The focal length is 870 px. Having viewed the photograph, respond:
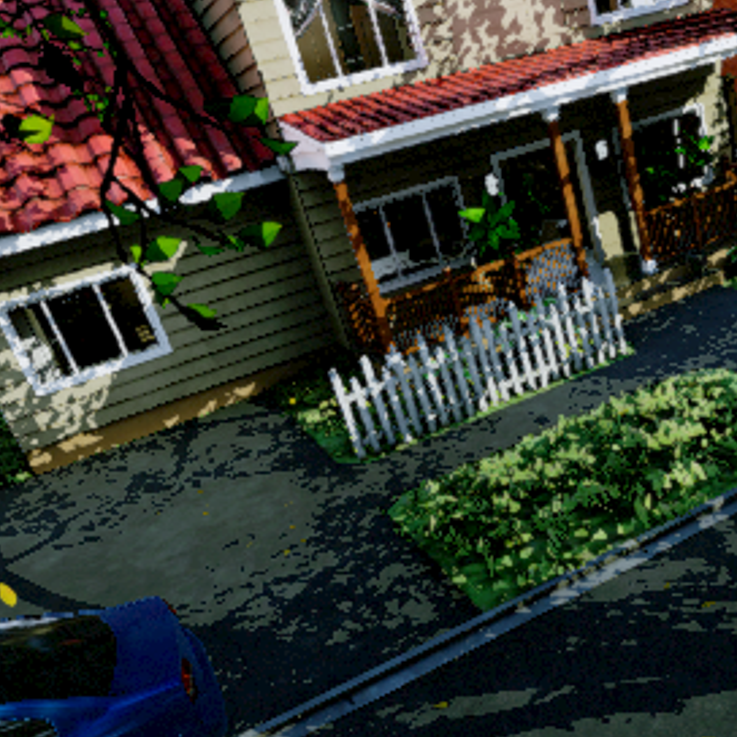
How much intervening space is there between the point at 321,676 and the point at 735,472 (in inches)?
166

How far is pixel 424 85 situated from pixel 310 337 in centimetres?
435

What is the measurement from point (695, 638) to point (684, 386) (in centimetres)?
491

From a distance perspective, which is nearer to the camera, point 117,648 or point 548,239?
point 117,648

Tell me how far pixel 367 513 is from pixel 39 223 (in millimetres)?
6707

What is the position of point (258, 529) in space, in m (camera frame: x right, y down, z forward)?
(-1.15, 1.84, 9.91)

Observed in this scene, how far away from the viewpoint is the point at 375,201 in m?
14.2

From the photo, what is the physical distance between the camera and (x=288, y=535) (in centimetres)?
951

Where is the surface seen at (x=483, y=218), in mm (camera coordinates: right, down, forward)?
(1760, -2123, 12973)

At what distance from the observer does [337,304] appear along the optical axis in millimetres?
14284

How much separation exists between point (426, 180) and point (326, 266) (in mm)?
2123

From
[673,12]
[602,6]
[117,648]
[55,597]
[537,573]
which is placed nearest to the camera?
[117,648]

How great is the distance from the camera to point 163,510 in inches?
443

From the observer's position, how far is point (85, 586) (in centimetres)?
989

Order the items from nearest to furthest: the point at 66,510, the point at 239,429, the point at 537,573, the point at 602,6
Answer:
the point at 537,573 → the point at 66,510 → the point at 239,429 → the point at 602,6

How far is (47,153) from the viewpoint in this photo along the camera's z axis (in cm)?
1405

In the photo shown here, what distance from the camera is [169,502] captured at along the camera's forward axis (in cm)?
1144

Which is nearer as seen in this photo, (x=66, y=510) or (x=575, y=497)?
(x=575, y=497)

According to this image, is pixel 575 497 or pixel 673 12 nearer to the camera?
pixel 575 497

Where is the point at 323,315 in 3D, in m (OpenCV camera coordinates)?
(-0.62, -0.78, 15.17)

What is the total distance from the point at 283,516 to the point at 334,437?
6.90 feet

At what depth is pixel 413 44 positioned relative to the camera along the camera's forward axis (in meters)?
14.0

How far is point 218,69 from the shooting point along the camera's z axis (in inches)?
591
